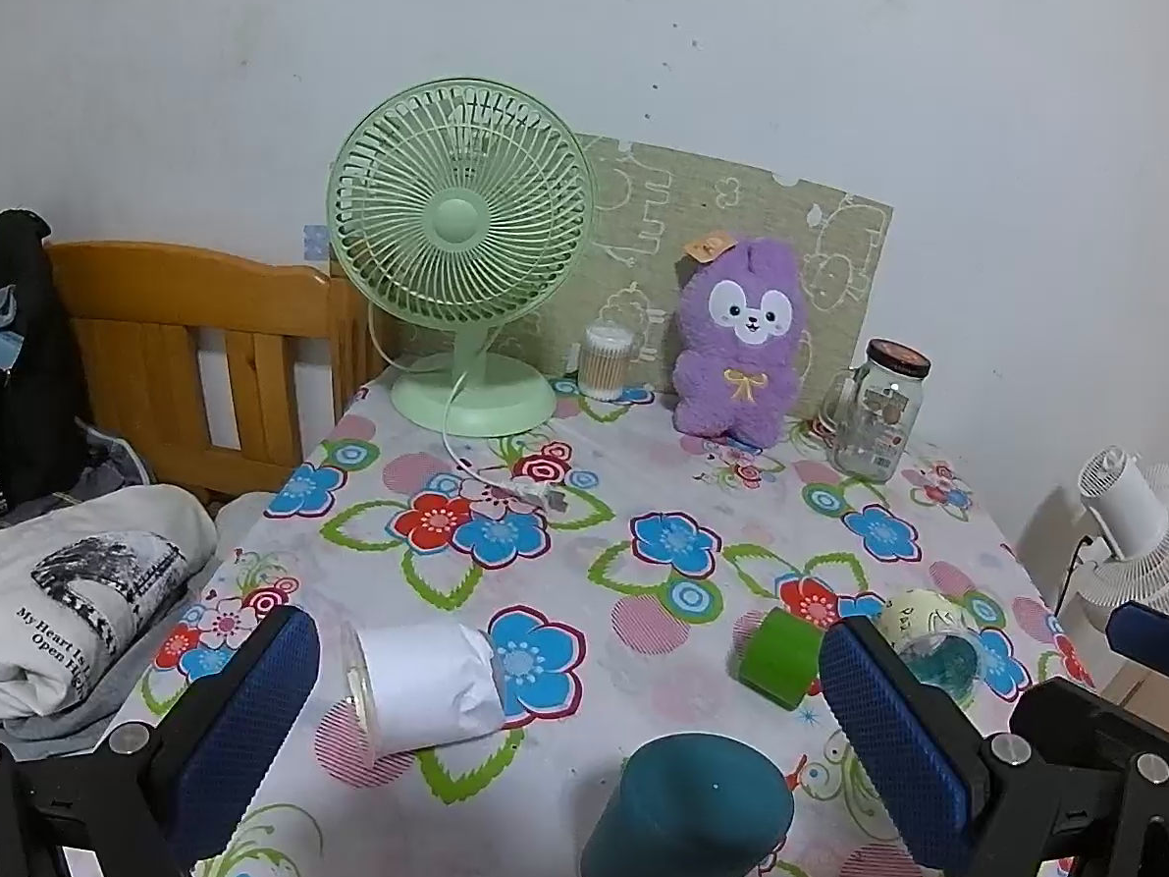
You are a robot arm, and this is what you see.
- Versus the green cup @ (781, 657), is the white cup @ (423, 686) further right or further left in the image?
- Left
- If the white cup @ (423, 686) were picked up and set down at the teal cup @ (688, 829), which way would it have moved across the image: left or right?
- Right
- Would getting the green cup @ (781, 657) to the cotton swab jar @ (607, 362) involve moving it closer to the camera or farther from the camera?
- Farther
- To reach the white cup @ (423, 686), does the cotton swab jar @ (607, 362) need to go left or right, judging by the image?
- Left
